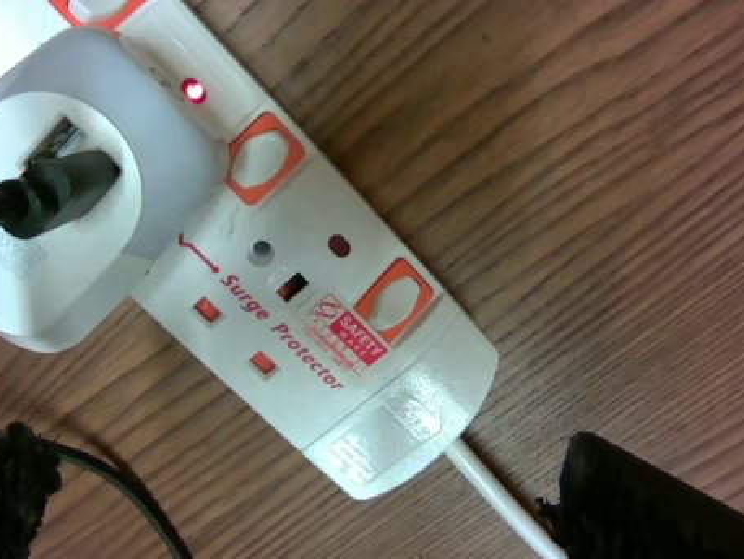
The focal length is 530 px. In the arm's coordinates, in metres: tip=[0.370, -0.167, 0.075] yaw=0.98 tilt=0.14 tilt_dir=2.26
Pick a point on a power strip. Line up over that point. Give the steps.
Power strip: pixel (289, 290)
Where the gripper would land: (301, 330)
Offset right in the picture ≈ -0.003 m
Offset up in the picture ≈ 0.011 m
Picture right, in the arm's axes = (cos(yaw), sin(yaw)) = (cos(0.98), sin(0.98)) = (0.557, 0.830)
Picture up, in the arm's axes = (-sin(yaw), cos(yaw)) = (-0.830, 0.557)
Move = offset right × picture right + offset up × picture up = -0.003 × (0.557, 0.830) + 0.011 × (-0.830, 0.557) = (-0.011, 0.004) m
Goal = tip + move = (0.370, -0.167) + (-0.011, 0.004) = (0.359, -0.163) m
Length of the move = √((-0.011)² + 0.004²) = 0.012 m
Already lined up (within 0.02 m)? 0.012 < 0.02, so yes
